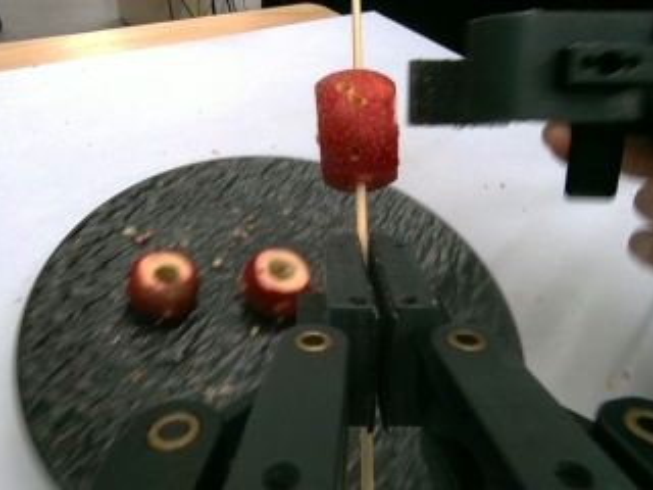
From the camera, how far is the spot at pixel (x=156, y=64)? Tell me briefly.
Answer:
The z-distance from the camera to the spot at pixel (x=156, y=64) is 36.7 centimetres.
Checking: how far is the spot at pixel (x=96, y=88) from my camera right now? Tell me briefly.
Answer:
The camera sees the spot at pixel (x=96, y=88) at a depth of 32.5 centimetres.
From the camera's point of view, is the spot at pixel (x=415, y=299) more than 5.4 centimetres away? True or false?
Answer:
True
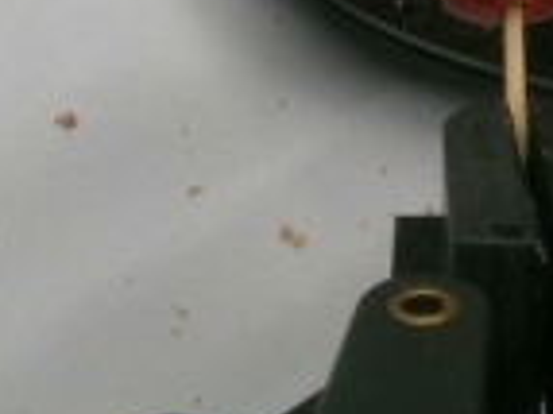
From the camera, how far is the spot at pixel (x=114, y=145)? Tell me briefly.
Answer:
The z-distance from the camera to the spot at pixel (x=114, y=145) is 18.0 centimetres.
Checking: how far is the spot at pixel (x=36, y=29) from my camera right now? Tell me briefly.
Answer:
The camera sees the spot at pixel (x=36, y=29) at a depth of 19.8 centimetres.
From the camera's point of view, is the thin wooden skewer near (x=508, y=56) more than 20 centimetres away? True or false?
Answer:
False
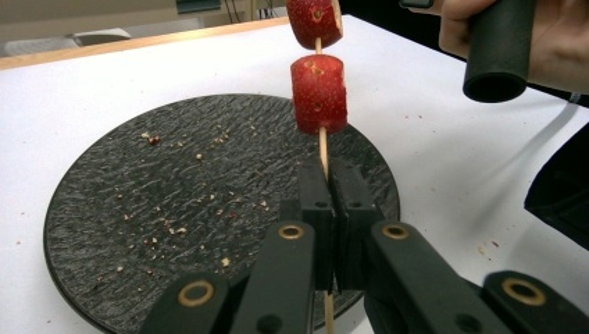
From the camera, how far is the spot at pixel (x=160, y=80)? Tell me briefly.
Answer:
The z-distance from the camera to the spot at pixel (x=160, y=80) is 32.9 centimetres.
Checking: how far is the spot at pixel (x=352, y=73) from my camera right now? Tell me briefly.
Answer:
The camera sees the spot at pixel (x=352, y=73) at a depth of 38.0 centimetres.
From the camera's point of view, is the spot at pixel (x=485, y=235) more than 9 centimetres away? True or false?
Answer:
True
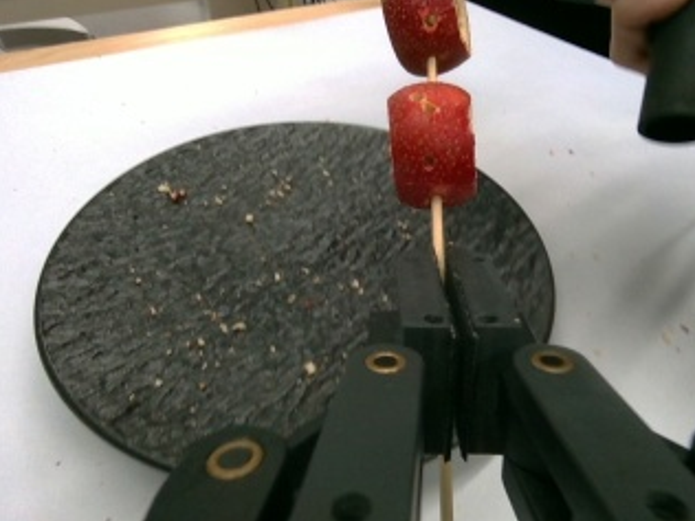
From the camera, how far is the slate plate near (x=199, y=282)? Tell me briefly.
Answer:
The z-distance from the camera to the slate plate near (x=199, y=282) is 20.7 centimetres.
Checking: how far is the spot at pixel (x=40, y=469) from my camera right now? Tell me briefly.
Answer:
The camera sees the spot at pixel (x=40, y=469) at a depth of 16.2 centimetres.
From the camera's point of view, is the spot at pixel (x=482, y=62) more than 20 centimetres away? True or false?
Answer:
True
